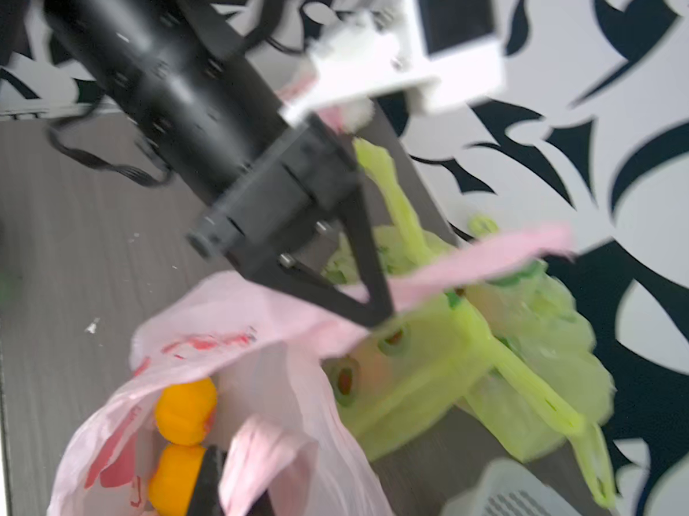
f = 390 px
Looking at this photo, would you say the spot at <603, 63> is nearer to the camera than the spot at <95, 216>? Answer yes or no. no
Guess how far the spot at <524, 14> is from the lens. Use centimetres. approx. 63.0 centimetres
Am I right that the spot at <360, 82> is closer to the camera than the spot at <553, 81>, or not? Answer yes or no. yes
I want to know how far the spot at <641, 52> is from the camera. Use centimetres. approx. 55.7 centimetres
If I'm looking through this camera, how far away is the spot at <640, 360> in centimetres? approx. 63.1 centimetres
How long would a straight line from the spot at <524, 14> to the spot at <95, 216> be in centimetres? approx. 66.3 centimetres
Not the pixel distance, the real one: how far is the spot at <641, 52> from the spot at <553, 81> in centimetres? approx. 9.1 centimetres
